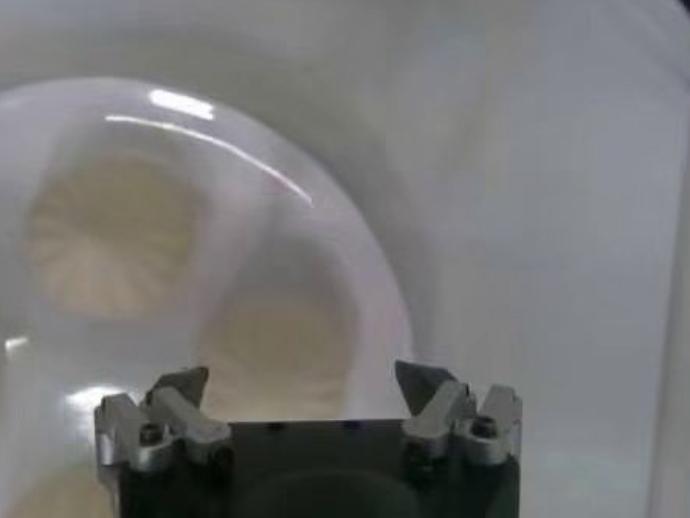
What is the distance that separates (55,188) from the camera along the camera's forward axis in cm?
24.7

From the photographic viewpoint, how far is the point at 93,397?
255 mm

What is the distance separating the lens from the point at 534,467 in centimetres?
30.7

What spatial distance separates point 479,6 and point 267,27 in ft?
0.419

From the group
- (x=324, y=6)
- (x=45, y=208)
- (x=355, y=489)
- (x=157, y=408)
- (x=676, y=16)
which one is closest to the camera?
(x=355, y=489)

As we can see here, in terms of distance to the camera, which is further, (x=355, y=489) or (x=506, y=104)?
(x=506, y=104)

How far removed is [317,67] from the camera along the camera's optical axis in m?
0.292

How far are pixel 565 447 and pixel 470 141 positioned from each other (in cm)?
18.7

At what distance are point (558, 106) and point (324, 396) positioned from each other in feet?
0.723

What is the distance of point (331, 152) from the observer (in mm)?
291

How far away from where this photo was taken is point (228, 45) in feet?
0.929

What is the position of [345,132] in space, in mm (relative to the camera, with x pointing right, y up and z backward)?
(-1, 72, -294)

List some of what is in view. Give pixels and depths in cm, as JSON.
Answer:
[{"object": "plate", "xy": [303, 205], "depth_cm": 26.9}]

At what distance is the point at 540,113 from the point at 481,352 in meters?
0.146

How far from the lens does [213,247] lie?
267 millimetres

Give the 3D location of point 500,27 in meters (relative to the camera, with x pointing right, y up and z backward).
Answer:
(0.091, 0.138, -0.316)

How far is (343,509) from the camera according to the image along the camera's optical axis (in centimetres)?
11.8
